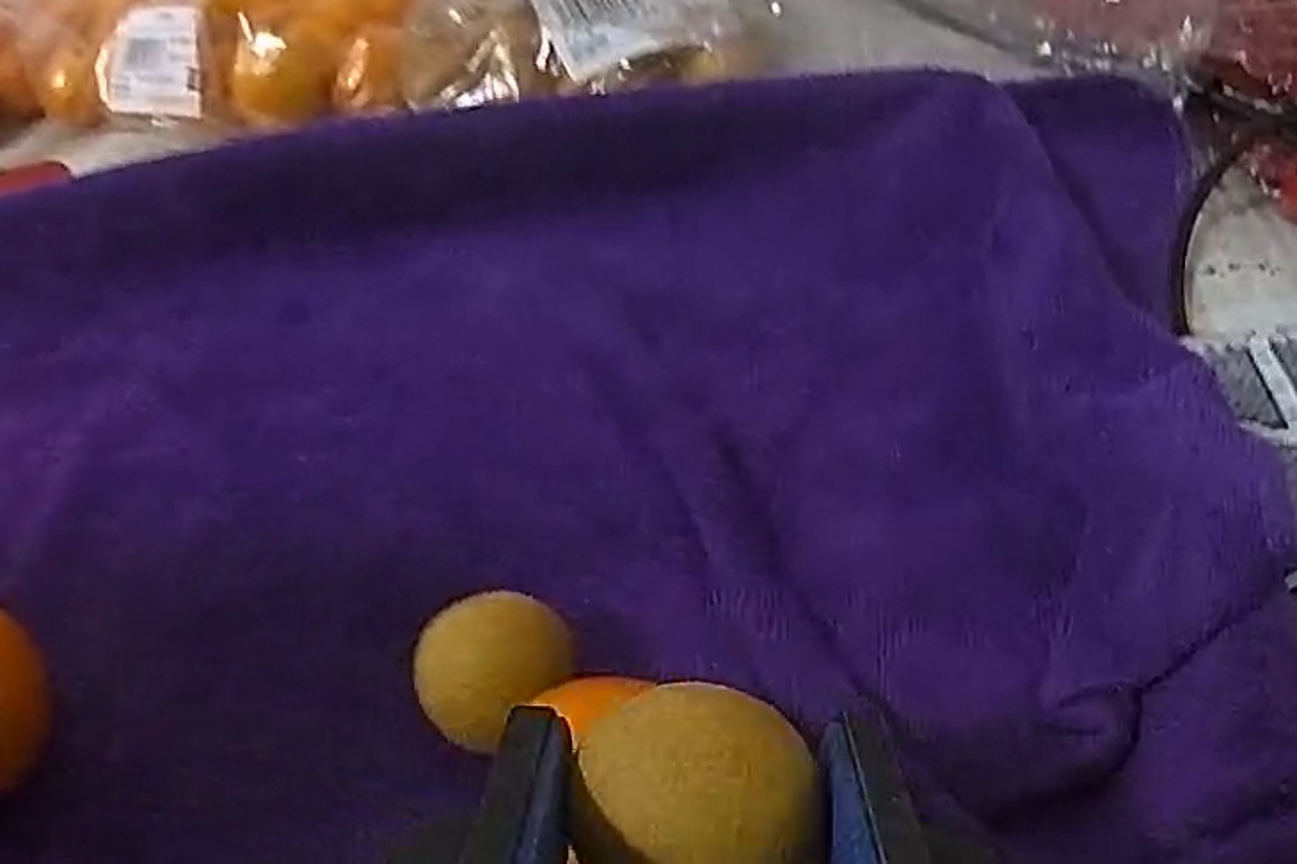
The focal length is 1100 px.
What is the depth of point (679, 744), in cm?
10.8
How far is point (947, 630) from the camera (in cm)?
17.8
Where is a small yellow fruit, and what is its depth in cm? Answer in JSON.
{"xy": [494, 669], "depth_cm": 15.9}
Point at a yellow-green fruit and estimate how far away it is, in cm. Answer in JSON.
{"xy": [699, 797], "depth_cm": 10.5}
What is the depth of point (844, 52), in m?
0.281
